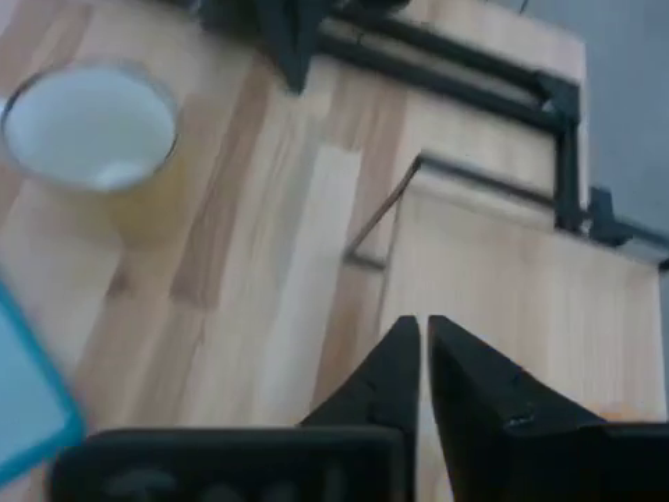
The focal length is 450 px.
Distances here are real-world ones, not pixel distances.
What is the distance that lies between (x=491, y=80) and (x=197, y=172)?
348 millimetres

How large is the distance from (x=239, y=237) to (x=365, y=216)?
11.8 centimetres

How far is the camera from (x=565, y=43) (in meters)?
0.564

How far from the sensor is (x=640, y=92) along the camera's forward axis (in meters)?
1.907

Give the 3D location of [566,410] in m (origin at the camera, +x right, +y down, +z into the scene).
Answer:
(0.032, 0.022, 0.059)

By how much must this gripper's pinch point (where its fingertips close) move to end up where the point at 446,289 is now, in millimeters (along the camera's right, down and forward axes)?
(44, 3, 148)

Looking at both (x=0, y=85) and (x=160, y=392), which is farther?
(x=0, y=85)

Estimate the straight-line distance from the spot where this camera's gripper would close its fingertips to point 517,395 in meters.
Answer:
0.044

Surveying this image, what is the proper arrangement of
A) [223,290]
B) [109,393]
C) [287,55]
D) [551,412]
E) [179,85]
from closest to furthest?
[551,412]
[287,55]
[109,393]
[223,290]
[179,85]

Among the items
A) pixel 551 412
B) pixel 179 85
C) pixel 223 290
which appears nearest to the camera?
pixel 551 412

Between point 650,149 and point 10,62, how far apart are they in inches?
84.74

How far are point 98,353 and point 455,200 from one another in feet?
0.920

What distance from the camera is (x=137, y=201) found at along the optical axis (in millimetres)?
300

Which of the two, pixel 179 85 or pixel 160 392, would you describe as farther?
pixel 179 85

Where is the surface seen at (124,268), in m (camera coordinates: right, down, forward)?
(-0.164, 0.014, 0.373)

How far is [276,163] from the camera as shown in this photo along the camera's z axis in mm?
430

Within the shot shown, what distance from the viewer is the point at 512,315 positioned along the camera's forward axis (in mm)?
259

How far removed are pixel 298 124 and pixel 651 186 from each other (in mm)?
1851

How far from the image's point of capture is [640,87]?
1.921m

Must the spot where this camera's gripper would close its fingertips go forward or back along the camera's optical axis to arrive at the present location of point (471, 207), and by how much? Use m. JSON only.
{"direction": "forward", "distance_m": 0.173}

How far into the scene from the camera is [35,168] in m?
0.267

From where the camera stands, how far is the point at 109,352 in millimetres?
351

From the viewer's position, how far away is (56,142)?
0.274 m

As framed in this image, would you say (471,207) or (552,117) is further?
(552,117)

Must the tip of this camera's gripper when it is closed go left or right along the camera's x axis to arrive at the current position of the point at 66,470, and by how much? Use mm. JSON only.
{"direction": "left", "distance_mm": 42}

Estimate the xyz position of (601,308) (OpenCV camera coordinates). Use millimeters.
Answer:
(171, 37, 273)

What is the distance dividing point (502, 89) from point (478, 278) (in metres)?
0.345
